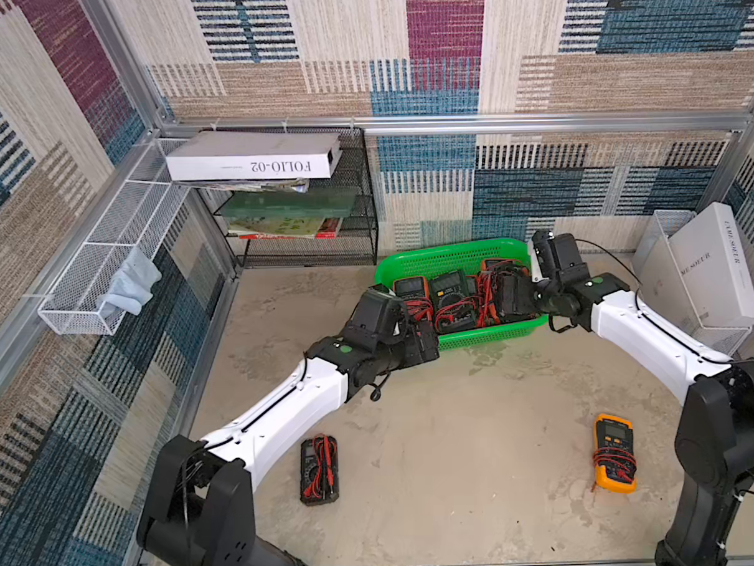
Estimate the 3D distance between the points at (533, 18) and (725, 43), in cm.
36.1
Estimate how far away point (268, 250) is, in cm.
121.8
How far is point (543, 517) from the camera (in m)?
0.836
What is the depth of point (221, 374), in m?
1.029
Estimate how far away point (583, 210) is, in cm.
116.8
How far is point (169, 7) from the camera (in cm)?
79.4
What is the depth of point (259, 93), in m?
0.913
